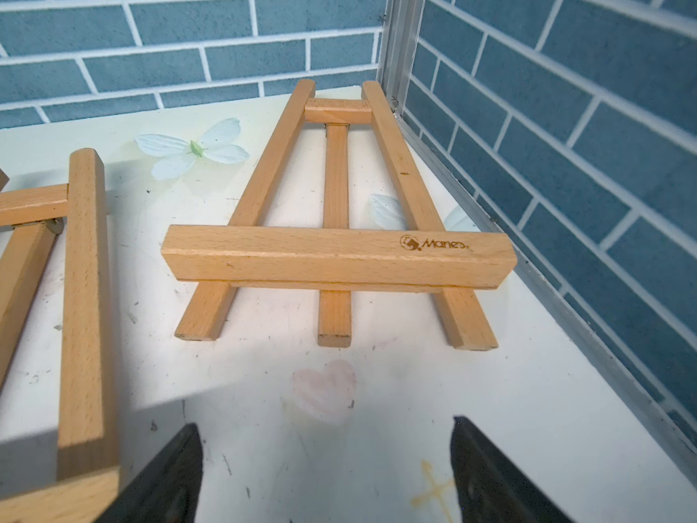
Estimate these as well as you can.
Would the hand remain short of the pale wood board at (7, 292) following a 4 cm forward move along its axis?
Answer: yes
lateral delta fingertips to the pale wood board at (7, 292)
Answer: 19.1 cm to the left
How far are the pincers' tips from the flat-lying easel at (334, 261)?
Answer: 9.2 cm
